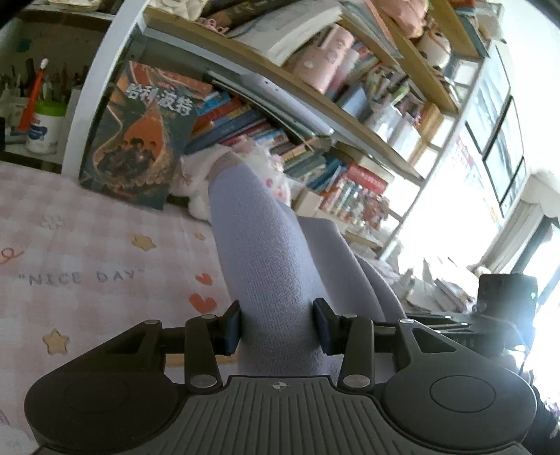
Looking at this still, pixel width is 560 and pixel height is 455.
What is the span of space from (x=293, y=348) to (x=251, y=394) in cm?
6.5

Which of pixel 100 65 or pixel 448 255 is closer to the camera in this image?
pixel 100 65

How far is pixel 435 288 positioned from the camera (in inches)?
22.95

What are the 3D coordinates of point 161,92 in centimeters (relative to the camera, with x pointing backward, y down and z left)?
(-35.6, -25.0, 20.1)

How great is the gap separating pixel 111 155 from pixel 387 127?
63.6 cm

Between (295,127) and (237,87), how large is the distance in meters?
0.157

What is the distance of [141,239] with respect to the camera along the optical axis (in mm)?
336

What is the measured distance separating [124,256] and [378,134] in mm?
619

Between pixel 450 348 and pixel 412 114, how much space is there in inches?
31.49

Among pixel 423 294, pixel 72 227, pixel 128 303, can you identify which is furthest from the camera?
pixel 423 294

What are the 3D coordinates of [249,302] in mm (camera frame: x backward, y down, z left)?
(-128, 31, 16)

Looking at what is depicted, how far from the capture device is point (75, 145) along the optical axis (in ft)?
1.083

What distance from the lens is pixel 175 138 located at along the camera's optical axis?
38.8 centimetres

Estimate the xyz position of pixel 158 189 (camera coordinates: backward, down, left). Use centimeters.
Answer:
(-40.0, -8.7, 20.5)

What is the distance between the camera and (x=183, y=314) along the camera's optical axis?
26.6cm

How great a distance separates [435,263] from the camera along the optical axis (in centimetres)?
138.1

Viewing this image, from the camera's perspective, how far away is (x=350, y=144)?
2.509ft

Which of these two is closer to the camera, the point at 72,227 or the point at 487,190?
the point at 72,227

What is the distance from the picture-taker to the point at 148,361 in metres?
0.064

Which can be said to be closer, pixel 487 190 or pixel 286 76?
pixel 286 76

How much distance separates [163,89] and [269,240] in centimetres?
37.9

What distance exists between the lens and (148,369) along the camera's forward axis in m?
0.061

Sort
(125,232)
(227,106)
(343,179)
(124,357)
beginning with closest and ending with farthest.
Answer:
(124,357) < (125,232) < (227,106) < (343,179)
